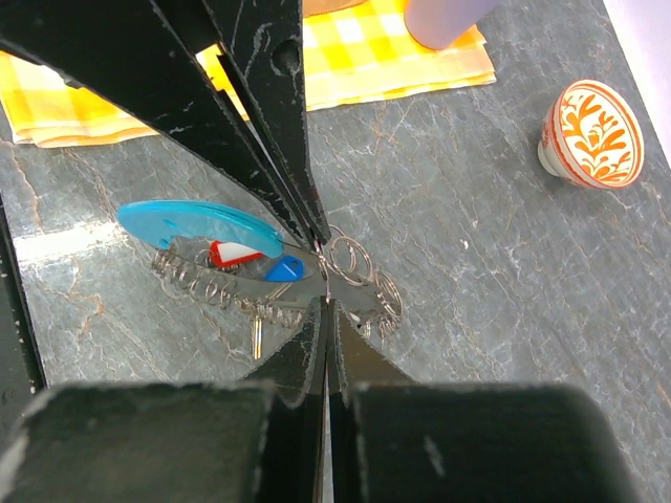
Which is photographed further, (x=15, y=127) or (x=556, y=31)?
(x=556, y=31)

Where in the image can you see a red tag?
(233, 254)

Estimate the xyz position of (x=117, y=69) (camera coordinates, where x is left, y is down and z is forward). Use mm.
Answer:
(38, -32, 71)

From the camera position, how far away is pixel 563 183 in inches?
17.75

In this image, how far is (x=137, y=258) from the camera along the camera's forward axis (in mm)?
293

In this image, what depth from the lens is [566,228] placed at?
1.440ft

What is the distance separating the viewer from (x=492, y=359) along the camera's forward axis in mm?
375

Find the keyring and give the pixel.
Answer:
(194, 222)

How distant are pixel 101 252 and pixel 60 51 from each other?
0.838 feet

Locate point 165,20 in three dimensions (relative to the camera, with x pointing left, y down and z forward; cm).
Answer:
(2.9, -3.9, 6.9)

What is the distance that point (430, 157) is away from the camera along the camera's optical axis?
39.7 cm

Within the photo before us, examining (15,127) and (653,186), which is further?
(653,186)

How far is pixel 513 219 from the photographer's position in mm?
417

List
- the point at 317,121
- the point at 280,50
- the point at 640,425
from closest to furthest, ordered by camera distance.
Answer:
1. the point at 280,50
2. the point at 317,121
3. the point at 640,425

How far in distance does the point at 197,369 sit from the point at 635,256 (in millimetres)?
486

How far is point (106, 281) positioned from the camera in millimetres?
283

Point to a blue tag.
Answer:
(283, 270)

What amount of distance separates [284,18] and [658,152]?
61.5 centimetres

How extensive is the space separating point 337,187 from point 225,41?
276 mm

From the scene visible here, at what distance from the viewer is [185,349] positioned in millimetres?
292
